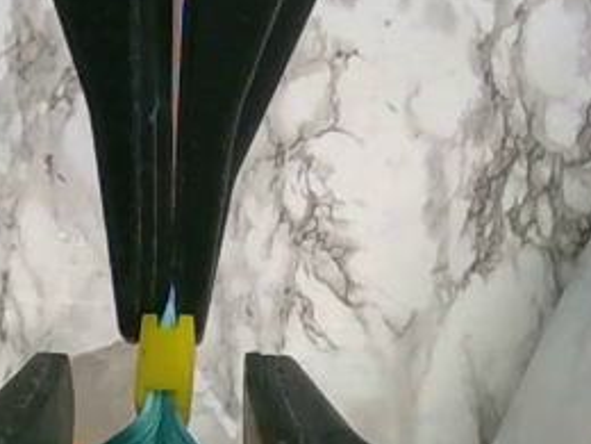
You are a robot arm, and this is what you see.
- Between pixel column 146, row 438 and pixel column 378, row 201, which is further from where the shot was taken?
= pixel column 378, row 201
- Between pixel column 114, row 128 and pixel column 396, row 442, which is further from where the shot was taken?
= pixel column 396, row 442
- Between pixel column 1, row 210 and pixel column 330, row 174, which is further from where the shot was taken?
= pixel column 330, row 174
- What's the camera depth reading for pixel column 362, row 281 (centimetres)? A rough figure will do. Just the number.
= 47
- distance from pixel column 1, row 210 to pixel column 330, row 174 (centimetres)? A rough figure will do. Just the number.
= 16
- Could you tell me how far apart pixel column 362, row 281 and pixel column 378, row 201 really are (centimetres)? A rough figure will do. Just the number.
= 5
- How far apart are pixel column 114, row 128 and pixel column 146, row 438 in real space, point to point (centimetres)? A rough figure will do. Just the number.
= 4
